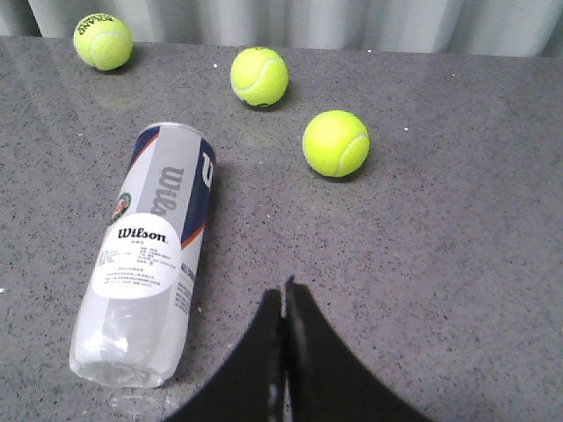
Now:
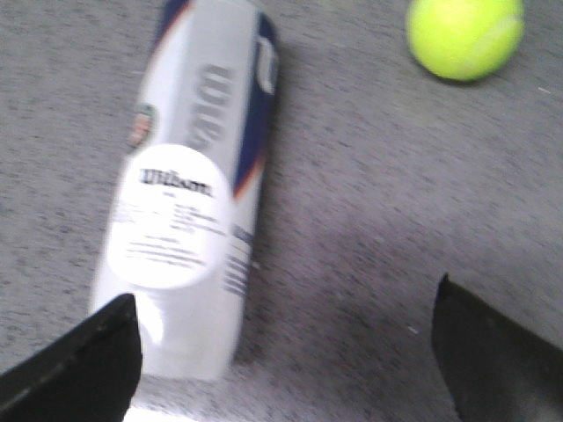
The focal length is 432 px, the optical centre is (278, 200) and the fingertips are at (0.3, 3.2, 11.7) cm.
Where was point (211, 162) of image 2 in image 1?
[167, 222]
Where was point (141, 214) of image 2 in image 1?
[117, 255]
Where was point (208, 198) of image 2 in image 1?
[164, 243]
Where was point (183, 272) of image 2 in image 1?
[144, 289]
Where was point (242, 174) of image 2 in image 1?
[188, 233]
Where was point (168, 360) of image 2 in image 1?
[130, 352]
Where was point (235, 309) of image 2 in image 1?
[182, 322]
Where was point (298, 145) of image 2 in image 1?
[232, 225]
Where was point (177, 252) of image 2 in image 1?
[141, 276]
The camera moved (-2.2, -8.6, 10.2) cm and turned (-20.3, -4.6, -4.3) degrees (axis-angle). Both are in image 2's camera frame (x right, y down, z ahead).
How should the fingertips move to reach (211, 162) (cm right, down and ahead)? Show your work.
Match in image 1: (167, 222)
Lens distortion: small
Corrected for the turn = (167, 222) rotated by (20.3, 4.6, 4.3) degrees = (204, 58)
Parallax in y = 58 − 162 = -104 px
Pixels from centre = 58 − 200 = -142 px
Depth = (focal length × move down − pixels from centre × move ahead) / parallax = (432 × (-8.6) − (-142) × 10.2) / (-104) = (-3715.2 − (-1448.4)) / (-104) = -2266.8 / (-104) = 21.8 cm
Right of the camera = (x − centre x) × depth / focal length = (211 − 278) × 21.8 / 432 = -3.4 cm
Down from the camera = (y − centre y) × depth / focal length = (162 − 200) × 21.8 / 432 = -1.9 cm
From the fingertips = (right, down, depth) − fingertips = (-3.4, -1.9, 21.8) − (0.3, 3.2, 11.7) = (-3.7, -5.1, 10.1) cm
Would closing now pinch that exact spot? no
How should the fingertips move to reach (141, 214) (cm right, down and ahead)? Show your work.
Match in image 1: (117, 255)
Lens distortion: small
Corrected for the turn = (117, 255) rotated by (20.3, 4.6, 4.3) degrees = (155, 89)
Parallax in y = 89 − 214 = -125 px
Pixels from centre = 89 − 200 = -111 px
Depth = (focal length × move down − pixels from centre × move ahead) / parallax = (432 × (-8.6) − (-111) × 10.2) / (-125) = (-3715.2 − (-1132.2)) / (-125) = -2583 / (-125) = 20.7 cm
Right of the camera = (x − centre x) × depth / focal length = (141 − 278) × 20.7 / 432 = -6.6 cm
Down from the camera = (y − centre y) × depth / focal length = (214 − 200) × 20.7 / 432 = 0.7 cm
From the fingertips = (right, down, depth) − fingertips = (-6.6, 0.7, 20.7) − (0.3, 3.2, 11.7) = (-6.9, -2.5, 9.0) cm
Would closing now pinch that exact spot? no
